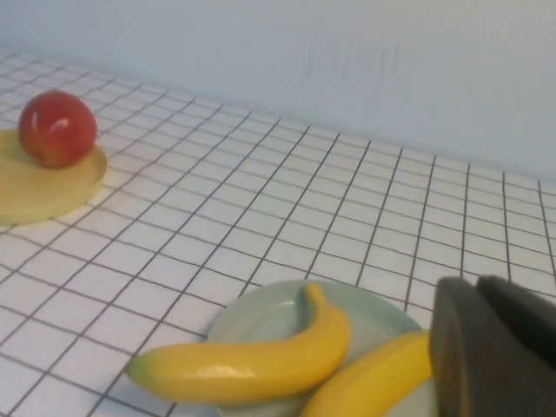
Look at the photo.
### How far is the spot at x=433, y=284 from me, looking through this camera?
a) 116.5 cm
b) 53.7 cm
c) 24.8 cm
b) 53.7 cm

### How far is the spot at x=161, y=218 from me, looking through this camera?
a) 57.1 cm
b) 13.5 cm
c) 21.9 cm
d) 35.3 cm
a) 57.1 cm

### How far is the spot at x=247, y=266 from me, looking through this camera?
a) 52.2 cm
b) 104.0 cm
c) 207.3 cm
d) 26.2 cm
a) 52.2 cm

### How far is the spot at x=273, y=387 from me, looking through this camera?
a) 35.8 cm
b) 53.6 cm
a) 35.8 cm

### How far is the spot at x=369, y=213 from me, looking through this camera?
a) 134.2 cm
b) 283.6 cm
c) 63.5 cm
c) 63.5 cm

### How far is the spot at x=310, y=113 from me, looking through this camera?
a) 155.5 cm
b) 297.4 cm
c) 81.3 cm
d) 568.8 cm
c) 81.3 cm

